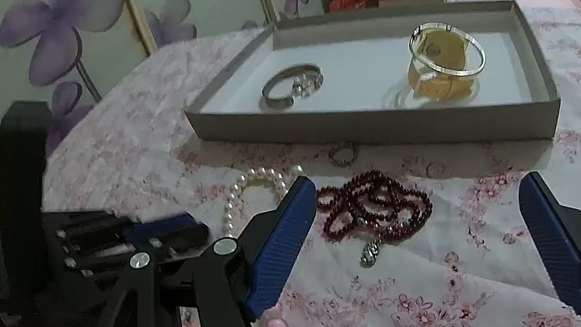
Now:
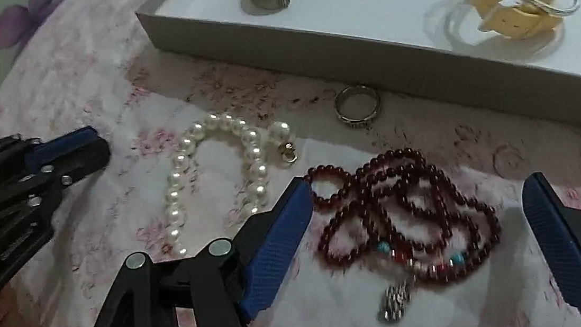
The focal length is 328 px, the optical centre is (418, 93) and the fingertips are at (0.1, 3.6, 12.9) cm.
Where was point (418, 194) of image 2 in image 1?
[381, 193]
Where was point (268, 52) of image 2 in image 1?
[283, 130]
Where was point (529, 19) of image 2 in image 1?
[444, 85]
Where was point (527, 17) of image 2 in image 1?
[441, 84]
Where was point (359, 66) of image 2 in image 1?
[341, 131]
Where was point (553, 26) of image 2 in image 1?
[469, 85]
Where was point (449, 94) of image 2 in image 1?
[395, 137]
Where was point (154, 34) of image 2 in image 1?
[198, 127]
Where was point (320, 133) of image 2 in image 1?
[321, 172]
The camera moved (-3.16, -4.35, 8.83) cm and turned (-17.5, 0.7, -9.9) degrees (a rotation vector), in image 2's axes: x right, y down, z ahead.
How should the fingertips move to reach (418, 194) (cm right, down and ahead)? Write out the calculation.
In image 1: (381, 193)
Lens distortion: small
Corrected for the turn = (381, 193) rotated by (17.5, -0.7, 9.9) degrees = (371, 83)
Disparity in y = 83 − 194 = -111 px
Pixels from centre = 83 − 93 = -10 px
Depth = (focal length × move down − pixels from centre × move ahead) ÷ disparity = (328 × (-4.35) − (-10) × 8.83) ÷ (-111) = (-1426.8 − (-88.3)) ÷ (-111) = -1338.5 ÷ (-111) = 12.1 cm
Right of the camera = (x − centre x) × depth ÷ focal length = (418 − 418) × 12.1 ÷ 328 = 0.0 cm
Down from the camera = (y − centre y) × depth ÷ focal length = (194 − 93) × 12.1 ÷ 328 = 3.7 cm
Offset = (right, down, depth) − fingertips = (0.0, 3.7, 12.1) − (0.1, 3.6, 12.9) = (-0.1, 0.1, -0.8) cm
Between the fingers? yes
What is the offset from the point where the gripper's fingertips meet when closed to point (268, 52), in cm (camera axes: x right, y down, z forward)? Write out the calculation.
In image 1: (283, 130)
Lens distortion: too large to triangulate
Depth by eye ≈ 14.9 cm
Right of the camera ≈ -7.4 cm
Down from the camera ≈ -2.0 cm
Offset = (right, down, depth) − fingertips = (-7.4, -2.0, 14.9) − (0.1, 3.6, 12.9) = (-7.5, -5.6, 2.0) cm
Between the fingers? no
